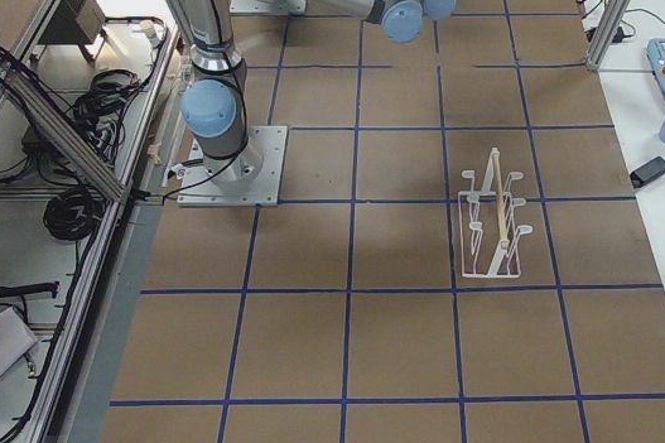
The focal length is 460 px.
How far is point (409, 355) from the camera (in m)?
0.99
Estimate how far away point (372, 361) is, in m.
0.98
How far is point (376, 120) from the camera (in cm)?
131.5
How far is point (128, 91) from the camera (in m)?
2.28
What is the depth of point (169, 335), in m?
1.02
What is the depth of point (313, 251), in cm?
111.4
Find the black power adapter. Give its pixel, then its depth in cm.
(637, 177), 126.8 cm
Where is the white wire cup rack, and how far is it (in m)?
(490, 232), 1.132 m
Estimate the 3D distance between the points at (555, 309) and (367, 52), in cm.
95.3
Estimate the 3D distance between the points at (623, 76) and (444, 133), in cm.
67.7
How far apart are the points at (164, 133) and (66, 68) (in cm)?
60.5
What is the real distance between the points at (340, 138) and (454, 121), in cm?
32.6
